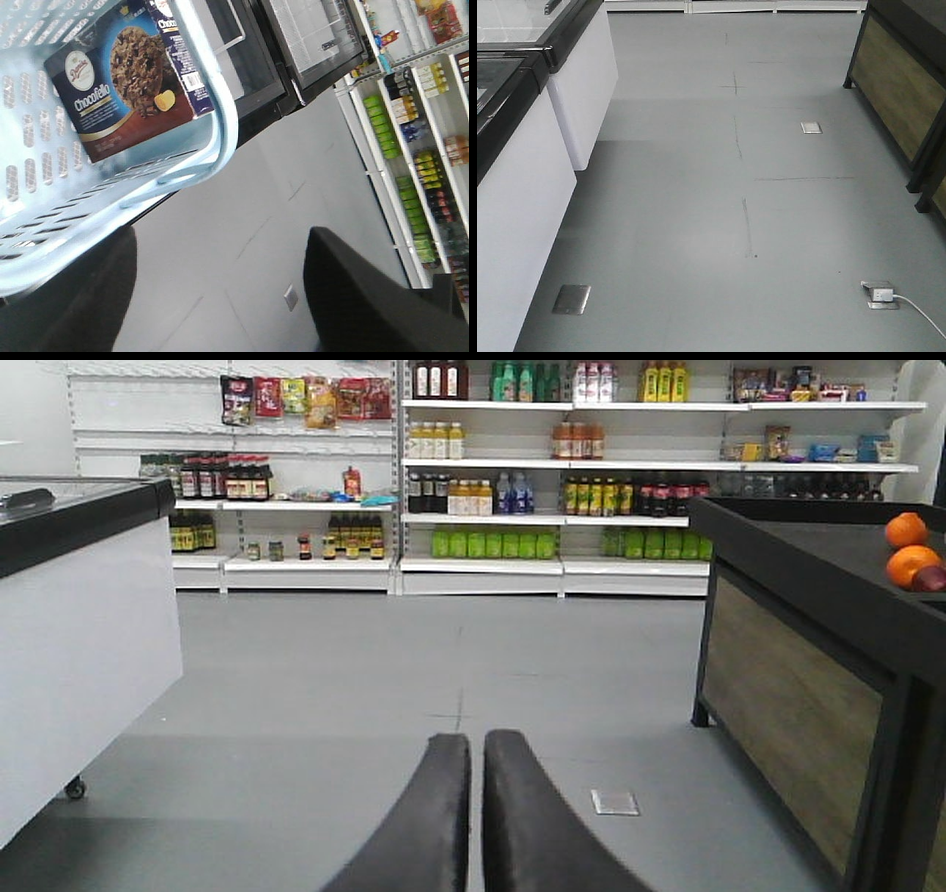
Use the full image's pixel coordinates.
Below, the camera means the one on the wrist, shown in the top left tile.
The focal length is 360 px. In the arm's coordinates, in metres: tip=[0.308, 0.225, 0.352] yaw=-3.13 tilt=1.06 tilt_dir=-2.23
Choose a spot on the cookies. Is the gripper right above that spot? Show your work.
Cookies: at (121, 80)
Going straight down, the gripper lands at: (45, 270)
Offset right in the picture ≈ 0.059 m
Offset up in the picture ≈ 0.174 m
Picture right, in the arm's axes = (cos(yaw), sin(yaw)) = (cos(-3.13), sin(-3.13)) = (-1.000, -0.012)
Picture up, in the arm's axes = (-sin(yaw), cos(yaw)) = (0.012, -1.000)
Move = offset right * picture right + offset up * picture up = 0.059 * (-1.000, -0.012) + 0.174 * (0.012, -1.000) = (-0.057, -0.175) m
New position = tip + move = (0.308, 0.225) + (-0.057, -0.175) = (0.251, 0.050) m
Length of the move = sqrt((-0.057)^2 + (-0.175)^2) = 0.184 m
Lined up (within 0.02 m)? 0.184 >= 0.02, so no
